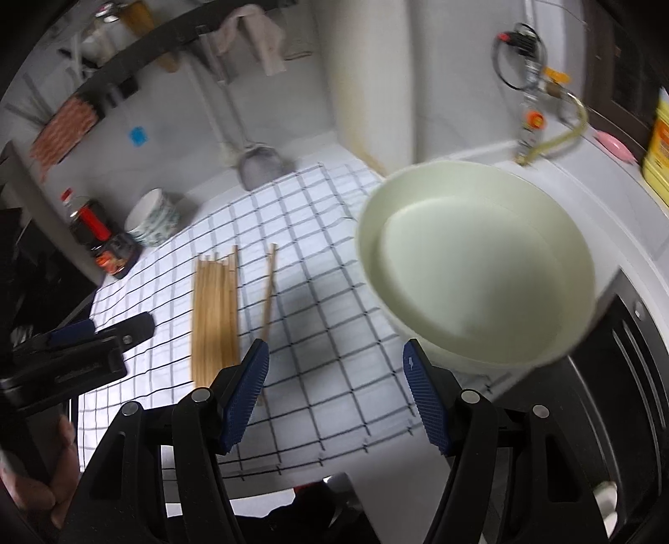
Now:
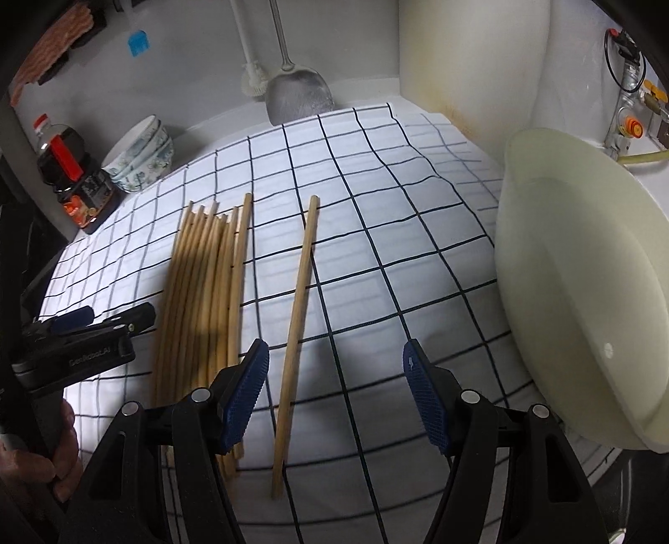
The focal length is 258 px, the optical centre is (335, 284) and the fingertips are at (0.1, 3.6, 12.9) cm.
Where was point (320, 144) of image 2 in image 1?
[277, 203]
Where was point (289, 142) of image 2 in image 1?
[257, 205]
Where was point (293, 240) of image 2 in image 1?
[264, 272]
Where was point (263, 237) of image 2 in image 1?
[246, 272]
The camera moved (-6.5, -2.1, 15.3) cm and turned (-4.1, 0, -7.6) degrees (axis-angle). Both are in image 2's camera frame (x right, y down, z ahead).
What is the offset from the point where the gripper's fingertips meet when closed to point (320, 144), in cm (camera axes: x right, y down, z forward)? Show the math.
Match in image 1: (277, 203)
Lens distortion: too large to triangulate
Depth by eye: about 27.6 cm
Right of the camera: about -1.8 cm
Down from the camera: about -16.8 cm
Offset = (right, down, depth) - fingertips = (-1.8, -16.8, 27.6) - (0.1, 3.6, 12.9) = (-1.9, -20.4, 14.7) cm
Between the fingers? no
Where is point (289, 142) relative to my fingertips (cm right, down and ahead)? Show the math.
Match in image 1: (257, 205)
Lens distortion: too large to triangulate
Depth by eye: about 28.0 cm
Right of the camera: about -5.7 cm
Down from the camera: about -17.4 cm
Offset = (right, down, depth) - fingertips = (-5.7, -17.4, 28.0) - (0.1, 3.6, 12.9) = (-5.8, -21.0, 15.1) cm
Between the fingers? no
